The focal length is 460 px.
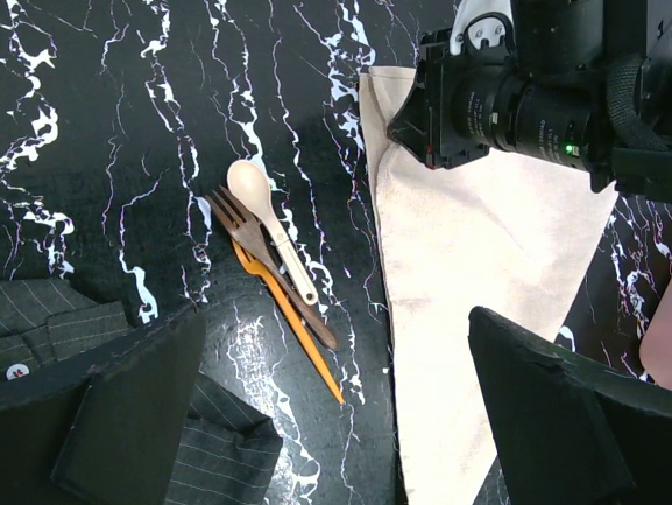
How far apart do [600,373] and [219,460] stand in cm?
29.3

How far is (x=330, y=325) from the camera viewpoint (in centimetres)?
39.7

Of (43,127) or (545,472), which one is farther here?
(43,127)

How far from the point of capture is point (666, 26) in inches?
8.68

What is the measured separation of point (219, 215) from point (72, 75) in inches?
5.92

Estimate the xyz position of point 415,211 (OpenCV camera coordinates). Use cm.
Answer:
(7.8, -4.0, 44.4)

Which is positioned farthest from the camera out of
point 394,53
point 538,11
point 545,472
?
point 394,53

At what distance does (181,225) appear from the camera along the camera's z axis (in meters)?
0.360

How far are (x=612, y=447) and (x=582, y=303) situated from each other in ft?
1.690

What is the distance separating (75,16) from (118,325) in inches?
9.41

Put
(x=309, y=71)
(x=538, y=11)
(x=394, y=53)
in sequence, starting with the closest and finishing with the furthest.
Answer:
(x=538, y=11) → (x=309, y=71) → (x=394, y=53)

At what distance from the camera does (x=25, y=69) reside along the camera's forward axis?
0.332 metres

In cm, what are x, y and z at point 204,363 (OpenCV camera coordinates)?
(-10.2, 8.6, 35.3)

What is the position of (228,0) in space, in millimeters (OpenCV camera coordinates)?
(-94, -222, 401)

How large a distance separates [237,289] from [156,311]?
63mm

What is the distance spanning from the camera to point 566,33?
0.223 m

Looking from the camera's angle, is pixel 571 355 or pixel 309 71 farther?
pixel 309 71

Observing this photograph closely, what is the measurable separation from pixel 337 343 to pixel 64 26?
12.95 inches

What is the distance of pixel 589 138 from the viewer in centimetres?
25.2

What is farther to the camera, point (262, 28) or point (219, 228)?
point (262, 28)

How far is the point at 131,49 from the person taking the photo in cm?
36.2

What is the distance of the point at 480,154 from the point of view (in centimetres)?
36.9

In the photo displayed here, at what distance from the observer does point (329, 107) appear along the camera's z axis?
42.5 cm
